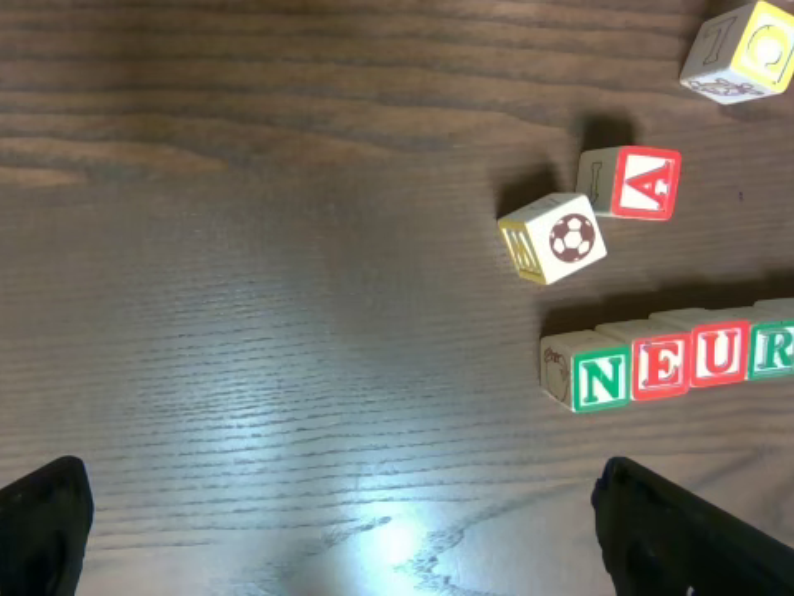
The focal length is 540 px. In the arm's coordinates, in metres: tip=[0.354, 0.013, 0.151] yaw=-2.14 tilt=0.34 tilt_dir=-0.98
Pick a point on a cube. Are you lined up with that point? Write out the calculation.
Cube: pixel (748, 48)
Where the gripper would land: (286, 321)
Offset right in the image ≈ 0.194 m
Offset up in the image ≈ 0.123 m
Image right, in the arm's axes = (cos(yaw), sin(yaw)) = (cos(-2.14), sin(-2.14)) = (-0.539, -0.842)
Image up, in the arm's axes = (-sin(yaw), cos(yaw)) = (0.842, -0.539)
Move = offset right × image right + offset up × image up = 0.194 × (-0.539, -0.842) + 0.123 × (0.842, -0.539) = (-0.001, -0.230) m
Goal = tip + move = (0.354, 0.013) + (-0.001, -0.230) = (0.353, -0.217) m
Length of the move = √((-0.001)² + (-0.230)²) = 0.230 m
Lined up (within 0.02 m)? 0.230 ≥ 0.02, so no
